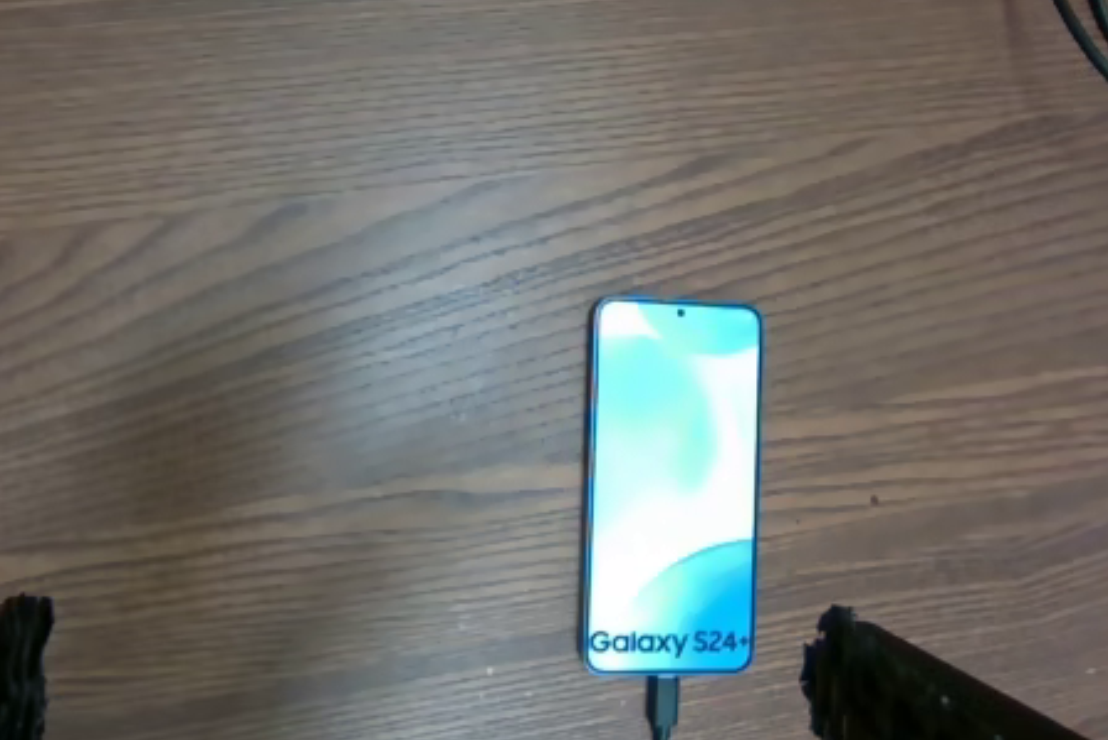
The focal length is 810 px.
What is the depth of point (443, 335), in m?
0.335
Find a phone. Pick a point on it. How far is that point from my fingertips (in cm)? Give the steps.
Where the fingertips would meet: pixel (434, 655), depth ~ 9.5 cm
Phone: pixel (673, 347), depth ~ 33.9 cm
Ahead = object depth - fingertip depth = 33.9 - 9.5 = 24.4 cm
Right of the fingertips ~ 9.9 cm
Down from the fingertips ~ -4.3 cm
Straight-line distance = sqrt(ahead**2 + right**2 + down**2) = sqrt(24.4**2 + 9.9**2 + (-4.3)**2) = 26.7 cm
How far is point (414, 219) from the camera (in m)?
0.335
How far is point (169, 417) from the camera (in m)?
0.319
